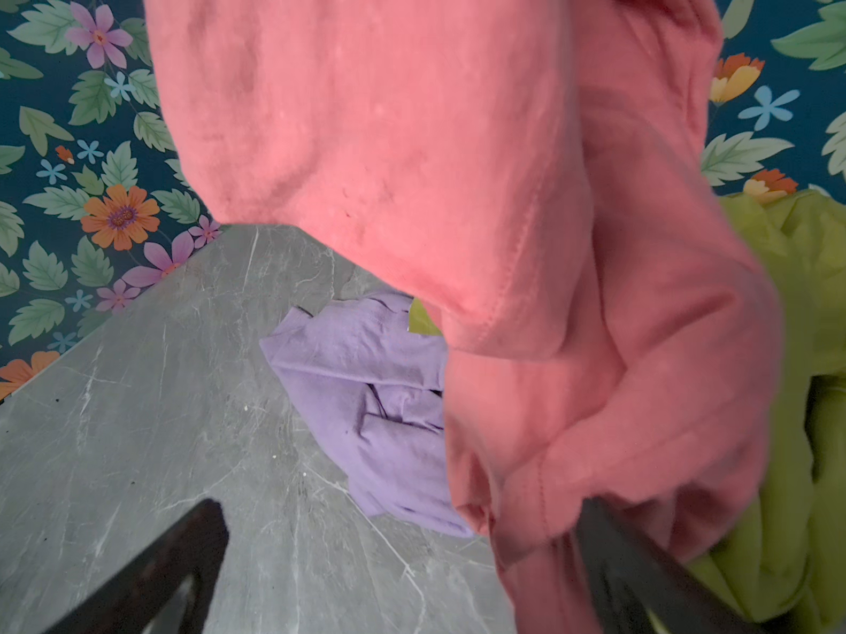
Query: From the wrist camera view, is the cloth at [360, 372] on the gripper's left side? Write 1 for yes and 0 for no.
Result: 1
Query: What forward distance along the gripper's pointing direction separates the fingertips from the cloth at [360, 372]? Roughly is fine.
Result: 24cm.
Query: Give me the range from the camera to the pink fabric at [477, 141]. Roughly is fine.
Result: 7cm.
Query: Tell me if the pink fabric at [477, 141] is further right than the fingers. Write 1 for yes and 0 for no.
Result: 1
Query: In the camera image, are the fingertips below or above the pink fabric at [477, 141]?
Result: Below.
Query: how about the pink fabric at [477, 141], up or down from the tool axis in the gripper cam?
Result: Up.
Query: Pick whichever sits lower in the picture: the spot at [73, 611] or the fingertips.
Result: The spot at [73, 611].
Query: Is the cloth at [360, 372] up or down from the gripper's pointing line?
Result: Down.
